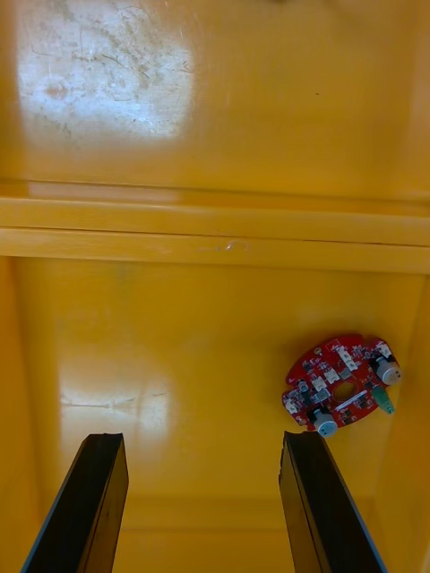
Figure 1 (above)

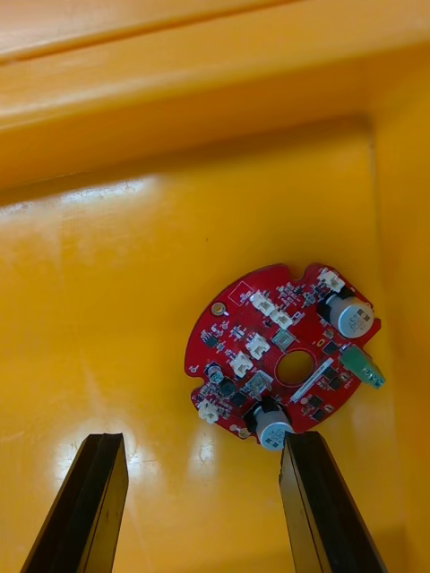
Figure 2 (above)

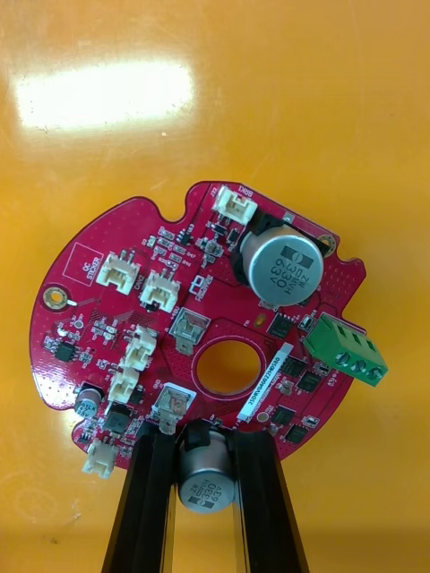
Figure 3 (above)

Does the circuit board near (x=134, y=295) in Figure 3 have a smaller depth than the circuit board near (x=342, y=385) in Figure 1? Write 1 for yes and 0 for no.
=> 1
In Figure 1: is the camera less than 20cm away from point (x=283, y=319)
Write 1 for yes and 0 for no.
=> 0
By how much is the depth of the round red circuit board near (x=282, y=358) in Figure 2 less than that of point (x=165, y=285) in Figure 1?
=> 9.0cm
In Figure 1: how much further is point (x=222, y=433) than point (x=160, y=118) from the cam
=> 6.9cm
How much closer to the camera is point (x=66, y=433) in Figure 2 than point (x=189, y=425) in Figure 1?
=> 11.0cm
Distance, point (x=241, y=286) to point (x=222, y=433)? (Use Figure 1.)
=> 12.9cm
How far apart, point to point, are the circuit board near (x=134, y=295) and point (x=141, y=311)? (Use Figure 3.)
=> 0.5cm
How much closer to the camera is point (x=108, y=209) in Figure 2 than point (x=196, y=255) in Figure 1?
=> 2.8cm
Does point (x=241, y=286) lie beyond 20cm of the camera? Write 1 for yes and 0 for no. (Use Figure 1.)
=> 1
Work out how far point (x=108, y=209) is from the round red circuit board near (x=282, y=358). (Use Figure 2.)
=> 10.4cm
